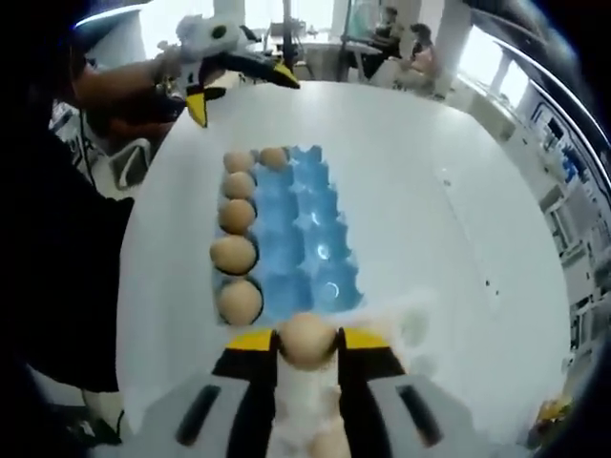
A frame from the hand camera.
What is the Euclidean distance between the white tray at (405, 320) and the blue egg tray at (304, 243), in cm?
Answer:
~13.3 cm
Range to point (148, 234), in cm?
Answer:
~23.3 cm
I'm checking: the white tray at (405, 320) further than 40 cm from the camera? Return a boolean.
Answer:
False
